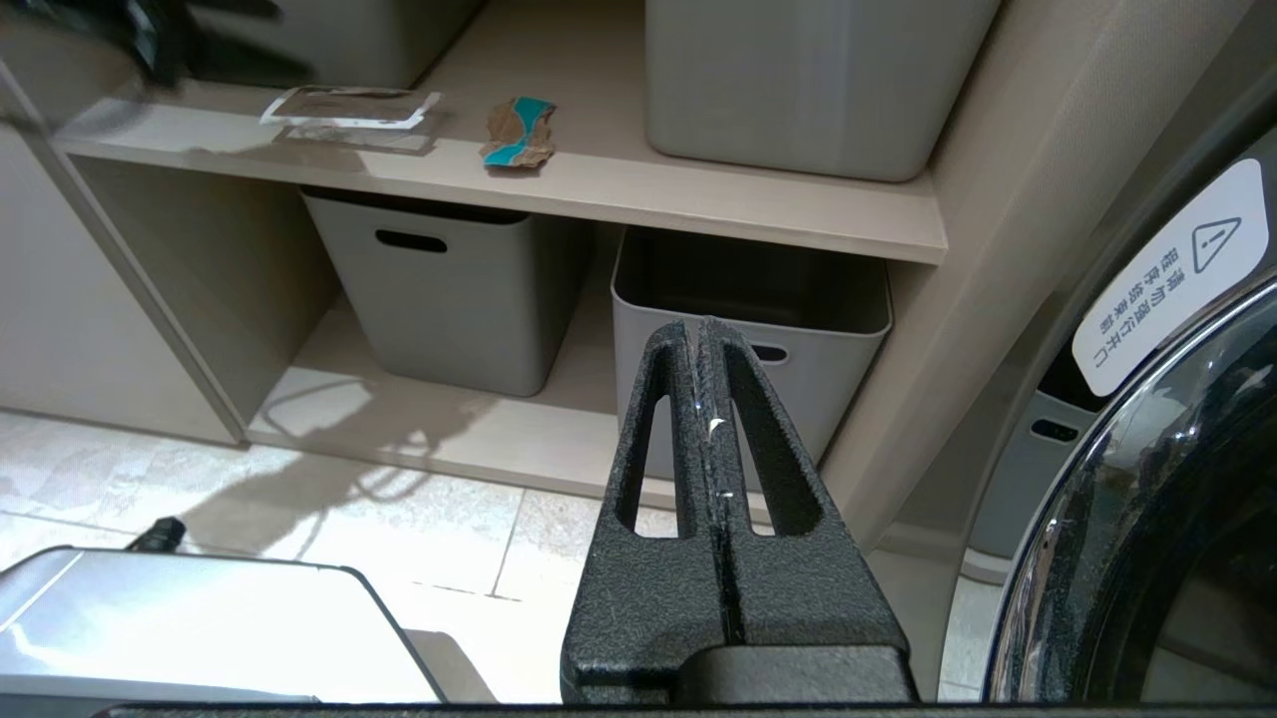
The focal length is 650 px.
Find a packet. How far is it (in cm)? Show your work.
Location: (519, 135)
Edge pixels: (488, 133), (552, 135)
Size in the image = √((552 - 488)² + (135 - 133)²) = 64 px
Physical size ≈ 5.4 cm
Distance = focal length · physical size / size in the image = 650 · 5.4 / 64 = 54.8 cm
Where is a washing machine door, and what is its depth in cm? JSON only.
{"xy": [1147, 499], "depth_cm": 25.7}
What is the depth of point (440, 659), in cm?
69.5
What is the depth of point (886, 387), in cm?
59.1
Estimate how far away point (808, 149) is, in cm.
51.1
